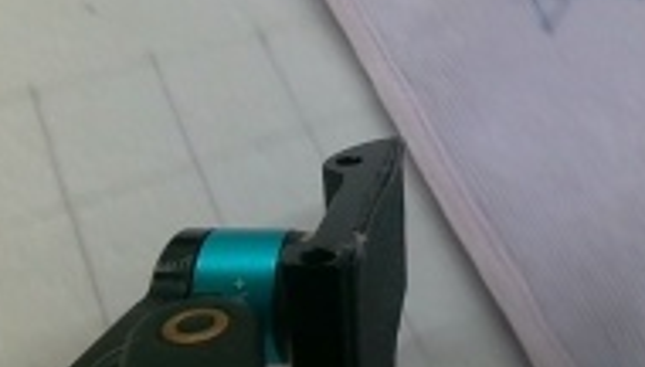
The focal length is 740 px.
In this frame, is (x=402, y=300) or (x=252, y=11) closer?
(x=402, y=300)

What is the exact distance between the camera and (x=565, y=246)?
12.3cm

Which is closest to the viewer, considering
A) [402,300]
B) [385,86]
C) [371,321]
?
[371,321]

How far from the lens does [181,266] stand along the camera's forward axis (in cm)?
8.0

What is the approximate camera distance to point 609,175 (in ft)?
0.430

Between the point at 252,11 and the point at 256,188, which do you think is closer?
the point at 256,188

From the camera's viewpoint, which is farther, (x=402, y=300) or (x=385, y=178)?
(x=402, y=300)

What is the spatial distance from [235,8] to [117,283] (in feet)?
0.196

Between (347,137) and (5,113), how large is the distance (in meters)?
0.056

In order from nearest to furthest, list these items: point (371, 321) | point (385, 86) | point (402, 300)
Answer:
point (371, 321) < point (402, 300) < point (385, 86)

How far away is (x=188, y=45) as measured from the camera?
144 mm

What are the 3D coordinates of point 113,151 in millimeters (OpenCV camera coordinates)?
(-33, -5, 131)

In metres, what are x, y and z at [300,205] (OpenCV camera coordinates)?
(-0.003, 0.004, 0.126)

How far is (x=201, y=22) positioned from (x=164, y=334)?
3.53 inches

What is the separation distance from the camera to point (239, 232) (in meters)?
0.084

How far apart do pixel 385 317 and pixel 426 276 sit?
37 mm

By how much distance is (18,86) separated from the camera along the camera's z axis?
13.7 centimetres

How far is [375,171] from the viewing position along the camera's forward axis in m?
0.090

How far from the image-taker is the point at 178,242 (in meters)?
0.083

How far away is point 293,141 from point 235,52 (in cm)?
2.3

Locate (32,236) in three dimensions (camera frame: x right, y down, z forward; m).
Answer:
(-0.042, 0.008, 0.122)

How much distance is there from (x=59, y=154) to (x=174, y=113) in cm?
1.9

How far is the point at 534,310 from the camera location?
0.116m
